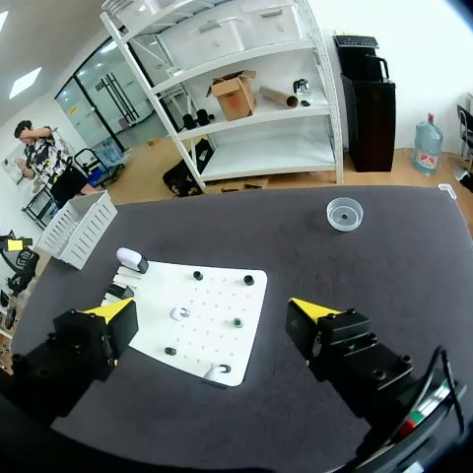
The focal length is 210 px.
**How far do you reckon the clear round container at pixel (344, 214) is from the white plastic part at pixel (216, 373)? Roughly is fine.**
30 centimeters

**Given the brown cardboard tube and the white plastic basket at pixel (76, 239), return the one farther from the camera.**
the brown cardboard tube

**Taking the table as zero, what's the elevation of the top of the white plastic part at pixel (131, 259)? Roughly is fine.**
6 centimeters

